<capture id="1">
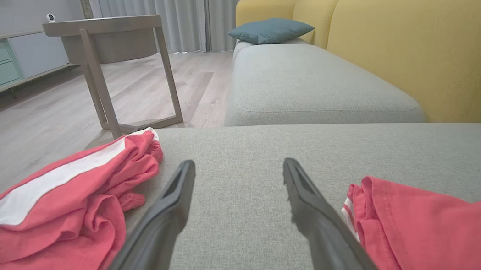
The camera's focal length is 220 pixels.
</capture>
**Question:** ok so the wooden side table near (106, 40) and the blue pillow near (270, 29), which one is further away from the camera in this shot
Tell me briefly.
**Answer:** It's the blue pillow.

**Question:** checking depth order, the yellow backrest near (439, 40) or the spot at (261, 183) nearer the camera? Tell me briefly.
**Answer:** Pretty sure it's the spot at (261, 183).

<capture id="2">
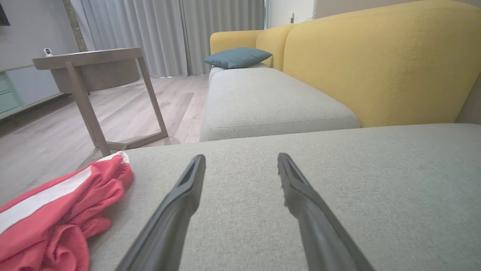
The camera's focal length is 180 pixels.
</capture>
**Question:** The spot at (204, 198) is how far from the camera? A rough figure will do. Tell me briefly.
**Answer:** 26 cm.

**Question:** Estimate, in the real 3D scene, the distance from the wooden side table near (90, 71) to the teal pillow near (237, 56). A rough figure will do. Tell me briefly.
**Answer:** It comes to 113 cm.

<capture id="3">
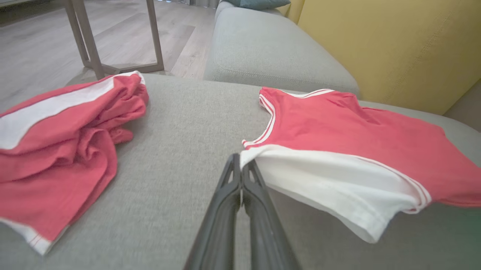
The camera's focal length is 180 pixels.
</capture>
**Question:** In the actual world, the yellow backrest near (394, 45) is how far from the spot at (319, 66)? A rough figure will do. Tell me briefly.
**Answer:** Estimated: 24 cm.

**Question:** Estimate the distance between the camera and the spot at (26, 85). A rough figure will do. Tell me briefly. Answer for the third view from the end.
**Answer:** 219 cm or so.

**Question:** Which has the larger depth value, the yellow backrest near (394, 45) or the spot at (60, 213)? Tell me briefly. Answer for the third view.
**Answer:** The yellow backrest near (394, 45), it's more distant.

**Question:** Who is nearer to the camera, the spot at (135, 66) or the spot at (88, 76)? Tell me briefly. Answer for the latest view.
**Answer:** Should be the spot at (88, 76).

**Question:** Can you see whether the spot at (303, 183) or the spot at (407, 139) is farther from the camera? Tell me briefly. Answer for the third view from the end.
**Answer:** The spot at (407, 139) is the more distant one.

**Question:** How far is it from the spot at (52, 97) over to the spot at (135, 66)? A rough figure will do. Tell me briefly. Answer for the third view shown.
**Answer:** roughly 113 cm

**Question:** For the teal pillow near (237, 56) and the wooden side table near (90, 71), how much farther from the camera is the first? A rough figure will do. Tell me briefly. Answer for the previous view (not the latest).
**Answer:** The teal pillow near (237, 56) is 84 cm farther back.

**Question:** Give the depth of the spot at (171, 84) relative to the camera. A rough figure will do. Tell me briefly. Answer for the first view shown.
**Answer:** That's 122 cm.

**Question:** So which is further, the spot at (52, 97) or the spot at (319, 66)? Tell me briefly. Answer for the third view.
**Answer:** My answer is the spot at (319, 66).

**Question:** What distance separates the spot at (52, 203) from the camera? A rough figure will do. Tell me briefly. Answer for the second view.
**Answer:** About 21 cm.

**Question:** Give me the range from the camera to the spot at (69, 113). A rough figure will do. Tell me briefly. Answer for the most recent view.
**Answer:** About 21 cm.

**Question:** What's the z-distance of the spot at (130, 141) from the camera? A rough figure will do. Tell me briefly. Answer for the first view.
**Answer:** The depth is 28 cm.

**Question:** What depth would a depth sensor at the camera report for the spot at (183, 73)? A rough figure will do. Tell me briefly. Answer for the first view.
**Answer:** 239 cm from the camera.

